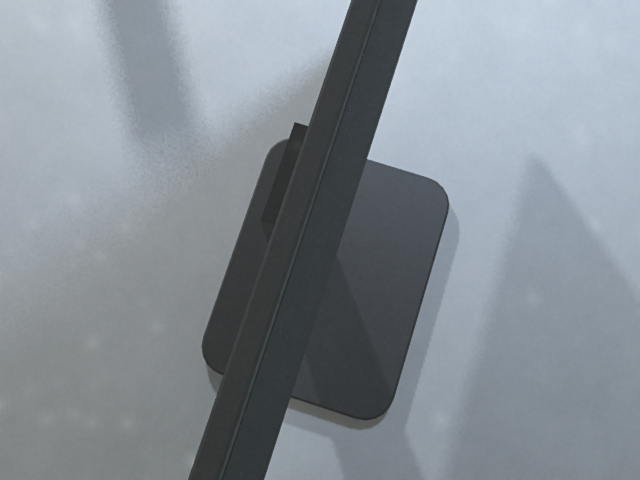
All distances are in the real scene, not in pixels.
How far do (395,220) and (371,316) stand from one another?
8.7cm

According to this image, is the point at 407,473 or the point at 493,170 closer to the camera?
the point at 407,473

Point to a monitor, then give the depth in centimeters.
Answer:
(361,275), 63.5 centimeters

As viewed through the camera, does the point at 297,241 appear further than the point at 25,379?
No

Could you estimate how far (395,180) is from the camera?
0.653 metres

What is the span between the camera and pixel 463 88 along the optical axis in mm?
681

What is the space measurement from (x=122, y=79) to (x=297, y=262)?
0.512 metres

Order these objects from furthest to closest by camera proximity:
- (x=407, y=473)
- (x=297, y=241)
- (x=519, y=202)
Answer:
(x=519, y=202) > (x=407, y=473) > (x=297, y=241)

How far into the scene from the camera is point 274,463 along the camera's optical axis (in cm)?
61.3

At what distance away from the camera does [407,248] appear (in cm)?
64.0

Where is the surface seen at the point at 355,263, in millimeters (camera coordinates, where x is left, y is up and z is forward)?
(-31, -20, 637)

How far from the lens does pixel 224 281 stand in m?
0.634

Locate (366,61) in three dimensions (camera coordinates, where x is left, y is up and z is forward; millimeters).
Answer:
(-16, 62, 253)

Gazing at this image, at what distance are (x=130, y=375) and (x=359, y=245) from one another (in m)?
0.226

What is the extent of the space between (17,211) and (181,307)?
6.81 inches

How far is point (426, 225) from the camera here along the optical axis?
0.644 meters

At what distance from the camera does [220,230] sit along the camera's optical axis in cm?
65.3

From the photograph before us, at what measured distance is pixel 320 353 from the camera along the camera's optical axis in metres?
0.622
